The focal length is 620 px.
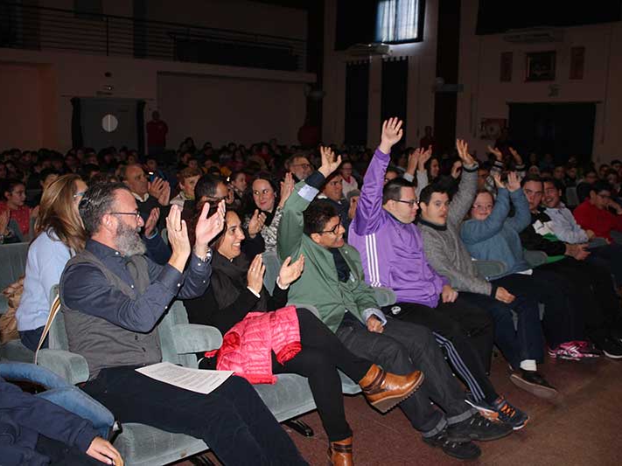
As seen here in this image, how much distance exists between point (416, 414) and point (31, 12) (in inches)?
560

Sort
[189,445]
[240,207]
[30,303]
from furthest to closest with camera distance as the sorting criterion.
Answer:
[240,207]
[30,303]
[189,445]

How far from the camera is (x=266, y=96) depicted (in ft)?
61.2

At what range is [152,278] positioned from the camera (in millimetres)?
2884

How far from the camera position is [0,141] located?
46.4ft

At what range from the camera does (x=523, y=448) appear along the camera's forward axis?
3308 mm

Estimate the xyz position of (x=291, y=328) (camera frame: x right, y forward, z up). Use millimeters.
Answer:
(-89, 2882, -443)

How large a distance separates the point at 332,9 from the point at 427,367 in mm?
16828

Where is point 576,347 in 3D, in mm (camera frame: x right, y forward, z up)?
(1982, 4615, -857)

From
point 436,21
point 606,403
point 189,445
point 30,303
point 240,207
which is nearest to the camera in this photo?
point 189,445

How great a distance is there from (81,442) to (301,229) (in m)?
1.66

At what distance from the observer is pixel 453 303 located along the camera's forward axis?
4.00m

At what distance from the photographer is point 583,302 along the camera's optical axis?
4688 mm

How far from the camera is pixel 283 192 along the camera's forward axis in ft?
14.4

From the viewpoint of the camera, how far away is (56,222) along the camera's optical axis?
3.08 meters

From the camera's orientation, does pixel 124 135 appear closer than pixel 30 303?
No

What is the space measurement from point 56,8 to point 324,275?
13.1 metres

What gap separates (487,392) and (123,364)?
2.04 meters

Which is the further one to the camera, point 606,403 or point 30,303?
point 606,403

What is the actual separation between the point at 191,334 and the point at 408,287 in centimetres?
158

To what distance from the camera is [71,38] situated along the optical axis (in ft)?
48.3

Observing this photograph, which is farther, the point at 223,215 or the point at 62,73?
the point at 62,73

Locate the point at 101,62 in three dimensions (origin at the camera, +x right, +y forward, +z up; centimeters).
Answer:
(-469, 1396, 383)
